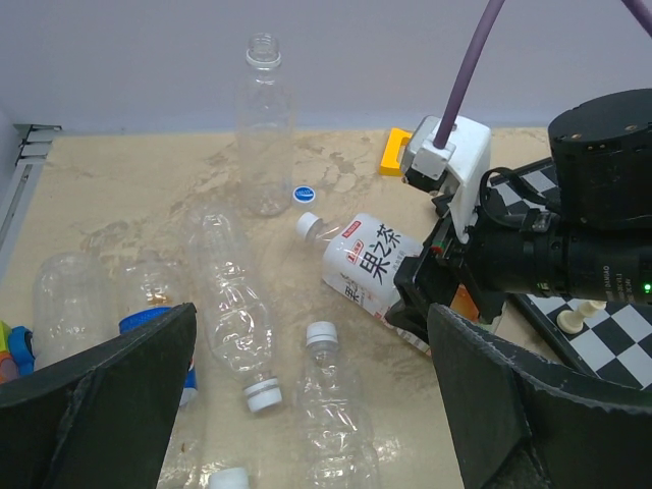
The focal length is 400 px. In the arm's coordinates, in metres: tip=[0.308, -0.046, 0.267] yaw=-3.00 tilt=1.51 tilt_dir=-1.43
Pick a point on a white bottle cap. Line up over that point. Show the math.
White bottle cap: pixel (263, 394)
Where the gripper would land: (293, 454)
Offset right in the picture ~ -0.028 m
Offset up in the picture ~ 0.041 m
Picture right, in the arm's axes = (cos(yaw), sin(yaw)) = (cos(-3.00), sin(-3.00)) = (-0.990, -0.141)
Picture up, in the arm's axes = (-sin(yaw), cos(yaw)) = (0.141, -0.990)
Move = offset right * picture right + offset up * picture up = -0.028 * (-0.990, -0.141) + 0.041 * (0.141, -0.990) = (0.034, -0.037) m
Goal = tip + move = (0.308, -0.046) + (0.034, -0.037) = (0.342, -0.083) m
Length of the move = sqrt(0.034**2 + (-0.037)**2) = 0.050 m
Lined up before moving (within 0.02 m)? 0.050 >= 0.02, so no
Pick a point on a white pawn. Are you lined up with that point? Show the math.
White pawn: pixel (568, 320)
Where the gripper would land: (293, 454)
Offset right in the picture ~ 0.284 m
Offset up in the picture ~ 0.126 m
Picture right, in the arm's axes = (cos(yaw), sin(yaw)) = (cos(-3.00), sin(-3.00)) = (-0.990, -0.141)
Picture up, in the arm's axes = (-sin(yaw), cos(yaw)) = (0.141, -0.990)
Move = offset right * picture right + offset up * picture up = 0.284 * (-0.990, -0.141) + 0.126 * (0.141, -0.990) = (-0.263, -0.165) m
Goal = tip + move = (0.308, -0.046) + (-0.263, -0.165) = (0.045, -0.211) m
Length of the move = sqrt((-0.263)**2 + (-0.165)**2) = 0.310 m
Lined up (within 0.02 m)? 0.310 >= 0.02, so no
